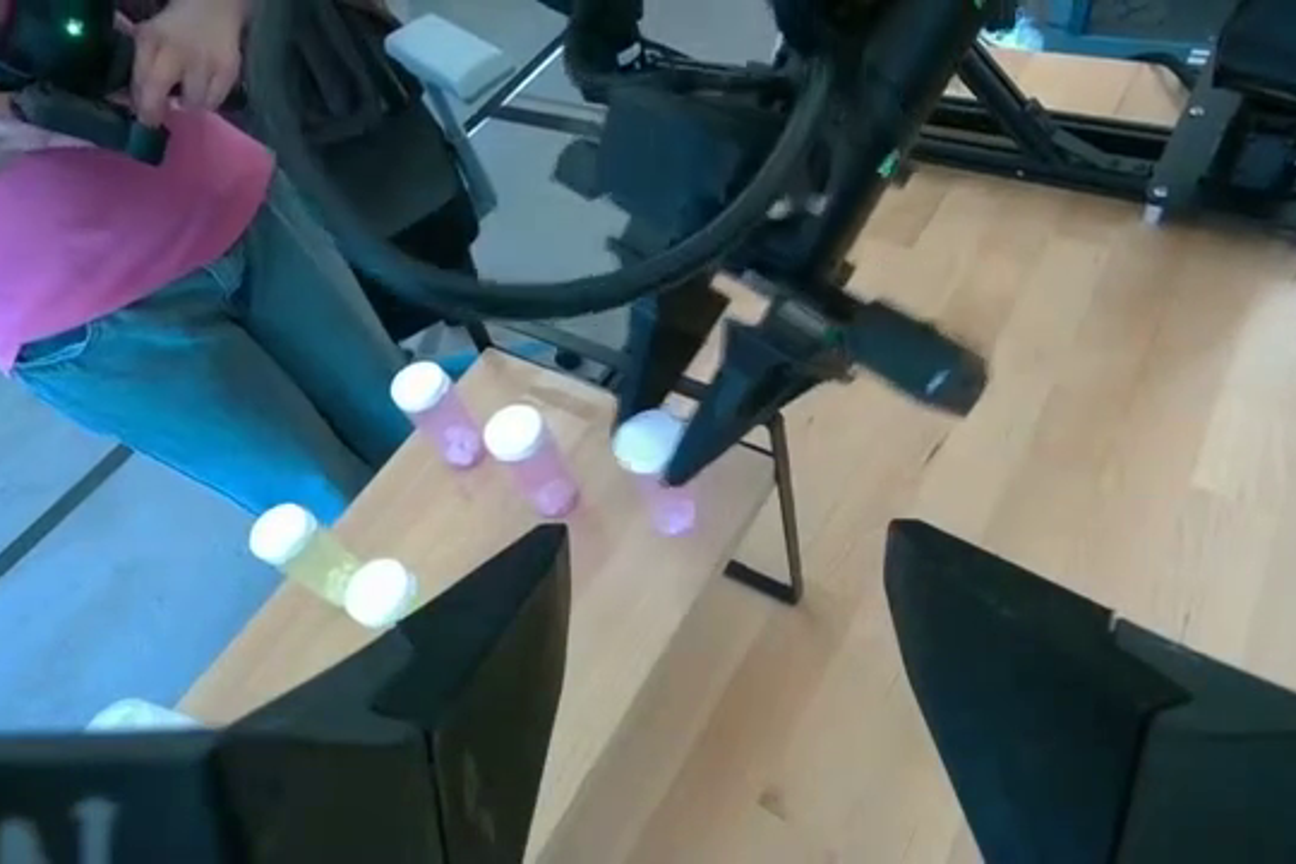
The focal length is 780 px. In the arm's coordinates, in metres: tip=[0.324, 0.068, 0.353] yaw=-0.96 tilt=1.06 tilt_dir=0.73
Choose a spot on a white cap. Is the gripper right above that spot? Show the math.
White cap: pixel (385, 586)
Spot straight below the gripper: below the picture
Gap right in the picture ≈ -0.157 m
Gap up in the picture ≈ 0.090 m
Picture right, in the arm's axes = (cos(yaw), sin(yaw)) = (cos(-0.96), sin(-0.96)) = (0.574, -0.819)
Picture up, in the arm's axes = (-sin(yaw), cos(yaw)) = (0.819, 0.574)
Move = gap right * picture right + gap up * picture up = -0.157 * (0.574, -0.819) + 0.090 * (0.819, 0.574) = (-0.016, 0.180) m
New position = tip + move = (0.324, 0.068) + (-0.016, 0.180) = (0.308, 0.248) m
Length of the move = sqrt((-0.016)^2 + 0.180^2) = 0.181 m
Lined up (within 0.02 m)? 0.181 >= 0.02, so no
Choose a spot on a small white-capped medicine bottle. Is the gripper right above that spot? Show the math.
Small white-capped medicine bottle: pixel (646, 440)
Spot straight below the gripper: below the picture
Gap right in the picture ≈ -0.046 m
Gap up in the picture ≈ 0.131 m
Picture right, in the arm's axes = (cos(yaw), sin(yaw)) = (cos(-0.96), sin(-0.96)) = (0.574, -0.819)
Picture up, in the arm's axes = (-sin(yaw), cos(yaw)) = (0.819, 0.574)
Move = gap right * picture right + gap up * picture up = -0.046 * (0.574, -0.819) + 0.131 * (0.819, 0.574) = (0.081, 0.113) m
New position = tip + move = (0.324, 0.068) + (0.081, 0.113) = (0.405, 0.181) m
Length of the move = sqrt(0.081^2 + 0.113^2) = 0.139 m
Lined up (within 0.02 m)? 0.139 >= 0.02, so no
